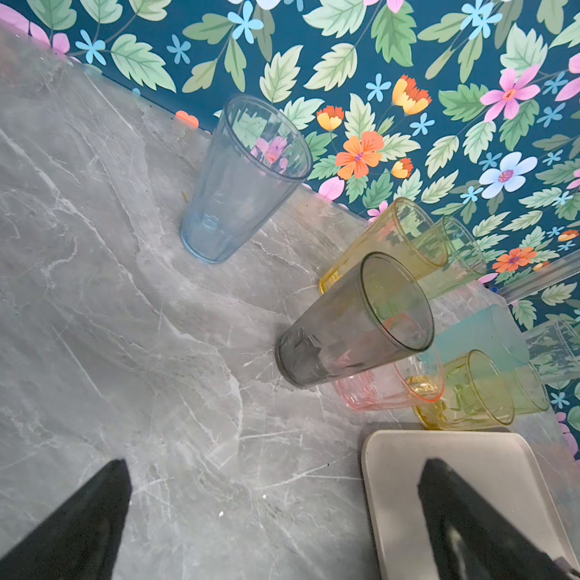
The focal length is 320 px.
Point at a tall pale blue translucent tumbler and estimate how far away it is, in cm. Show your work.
Location: (257, 164)
Edges: (202, 168), (284, 201)
Apparent size = sqrt((284 - 202)^2 + (201 - 168)^2) = 88 px
Actual size: about 7.1 cm
Depth = focal length * actual size / apparent size = 320 * 7.1 / 88 = 25.8 cm
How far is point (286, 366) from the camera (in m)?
0.328
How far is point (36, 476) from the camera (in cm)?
20.3
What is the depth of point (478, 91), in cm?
45.3
